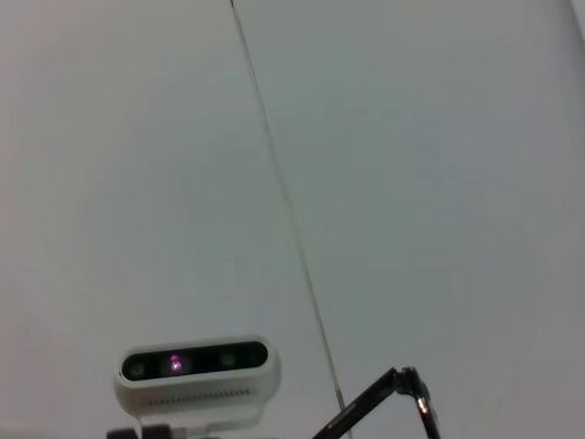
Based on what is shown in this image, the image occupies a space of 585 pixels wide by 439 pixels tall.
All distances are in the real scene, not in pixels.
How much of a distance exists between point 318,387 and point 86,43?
50.2 centimetres

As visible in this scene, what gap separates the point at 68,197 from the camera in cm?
83.4

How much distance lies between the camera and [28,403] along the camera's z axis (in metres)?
0.809

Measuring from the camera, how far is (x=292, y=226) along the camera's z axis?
83.9 centimetres

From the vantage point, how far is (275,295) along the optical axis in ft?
2.730

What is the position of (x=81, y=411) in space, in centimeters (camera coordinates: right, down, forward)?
(-24.8, 22.5, 81.1)

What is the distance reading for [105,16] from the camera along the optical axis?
33.61 inches

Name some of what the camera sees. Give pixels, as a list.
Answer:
- glasses (418, 400)

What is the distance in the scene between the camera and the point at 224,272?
2.730ft

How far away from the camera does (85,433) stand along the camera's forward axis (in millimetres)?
807

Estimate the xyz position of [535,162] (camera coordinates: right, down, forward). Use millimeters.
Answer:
(299, -71, 850)

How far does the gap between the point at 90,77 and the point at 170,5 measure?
0.435 ft

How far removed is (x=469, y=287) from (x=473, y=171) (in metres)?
0.143

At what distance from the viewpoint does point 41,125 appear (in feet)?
2.756

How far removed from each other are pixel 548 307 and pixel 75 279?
0.571 metres
